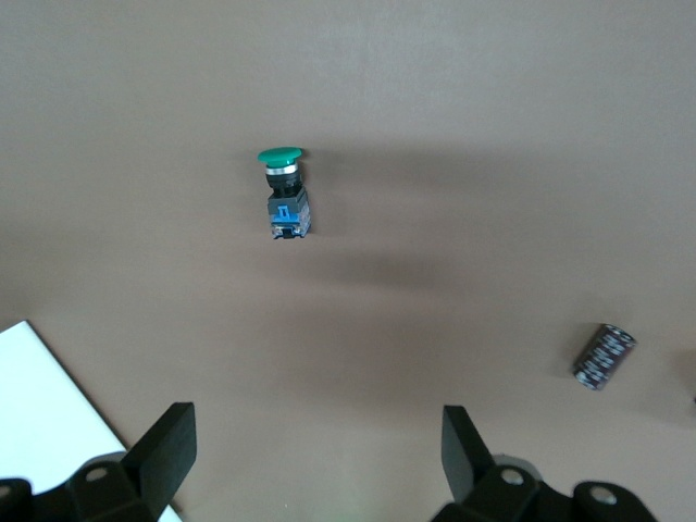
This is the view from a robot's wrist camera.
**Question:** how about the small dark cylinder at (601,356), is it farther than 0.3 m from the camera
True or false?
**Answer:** true

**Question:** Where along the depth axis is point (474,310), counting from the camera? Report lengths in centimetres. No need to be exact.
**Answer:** 43 cm

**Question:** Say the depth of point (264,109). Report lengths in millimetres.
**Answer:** 381 mm

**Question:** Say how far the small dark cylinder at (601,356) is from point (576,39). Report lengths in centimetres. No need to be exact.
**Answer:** 29 cm

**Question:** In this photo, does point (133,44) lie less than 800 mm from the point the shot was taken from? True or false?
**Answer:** true

